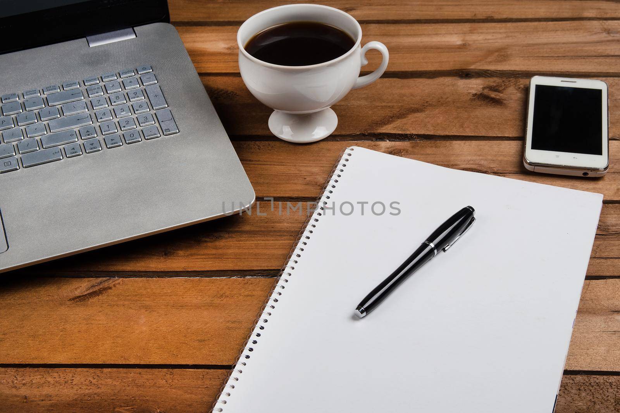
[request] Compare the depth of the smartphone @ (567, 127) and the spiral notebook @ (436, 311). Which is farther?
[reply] The smartphone, by depth.
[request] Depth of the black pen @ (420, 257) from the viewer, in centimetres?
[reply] About 50 centimetres from the camera.
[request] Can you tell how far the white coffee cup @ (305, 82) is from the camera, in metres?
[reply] Estimated at 0.53 metres.
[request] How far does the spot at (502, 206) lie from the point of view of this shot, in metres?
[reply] I'd say 0.53 metres.
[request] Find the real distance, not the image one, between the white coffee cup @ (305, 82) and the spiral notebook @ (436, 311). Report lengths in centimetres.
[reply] It comes to 18 centimetres.
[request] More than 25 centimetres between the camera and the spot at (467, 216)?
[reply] yes
